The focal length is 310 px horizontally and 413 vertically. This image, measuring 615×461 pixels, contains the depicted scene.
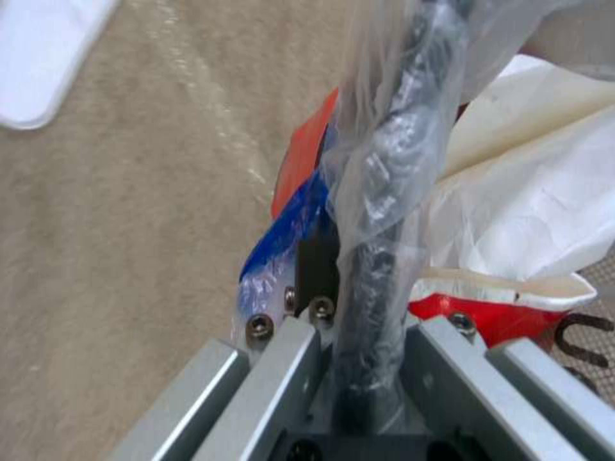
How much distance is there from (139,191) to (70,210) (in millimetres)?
78

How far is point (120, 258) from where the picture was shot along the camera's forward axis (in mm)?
397

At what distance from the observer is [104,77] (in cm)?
40.5

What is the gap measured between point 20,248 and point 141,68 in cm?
22.1

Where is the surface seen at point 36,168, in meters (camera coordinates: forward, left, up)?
(0.360, 0.314, 0.052)

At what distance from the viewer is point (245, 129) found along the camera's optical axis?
1.561 ft

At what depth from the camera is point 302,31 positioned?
529mm

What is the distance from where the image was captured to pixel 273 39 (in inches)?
20.01

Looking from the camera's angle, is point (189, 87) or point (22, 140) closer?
point (22, 140)

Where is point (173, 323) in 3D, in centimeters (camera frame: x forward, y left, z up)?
(41.3, 17.8, -9.5)

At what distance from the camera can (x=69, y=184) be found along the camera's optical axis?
375 millimetres

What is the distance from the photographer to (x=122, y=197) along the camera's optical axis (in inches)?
15.92

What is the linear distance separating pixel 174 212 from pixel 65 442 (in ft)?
0.770

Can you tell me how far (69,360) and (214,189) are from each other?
23.4 centimetres

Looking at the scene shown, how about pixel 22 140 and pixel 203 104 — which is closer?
pixel 22 140

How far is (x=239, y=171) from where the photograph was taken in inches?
18.35

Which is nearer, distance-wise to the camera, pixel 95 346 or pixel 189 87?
pixel 95 346
